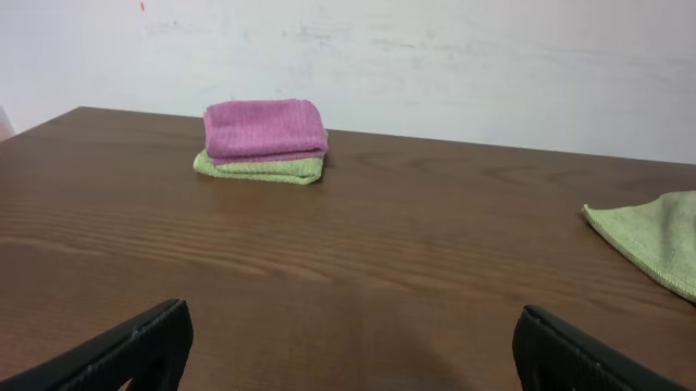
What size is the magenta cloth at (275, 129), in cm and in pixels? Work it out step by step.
Physical size ≈ 15.4 cm
Endpoints: (205, 133), (324, 127)
Apparent size = √((324 − 205)² + (133 − 127)²) = 119 px
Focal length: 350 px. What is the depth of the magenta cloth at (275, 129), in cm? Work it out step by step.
Distance = focal length × physical size / apparent size = 350 × 15.4 / 119 = 45.3 cm
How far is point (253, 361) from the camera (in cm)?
25.7
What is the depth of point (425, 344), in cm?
27.6
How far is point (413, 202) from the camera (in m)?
0.444
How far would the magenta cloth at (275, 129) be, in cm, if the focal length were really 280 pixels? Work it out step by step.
Distance = focal length × physical size / apparent size = 280 × 15.4 / 119 = 36.2 cm
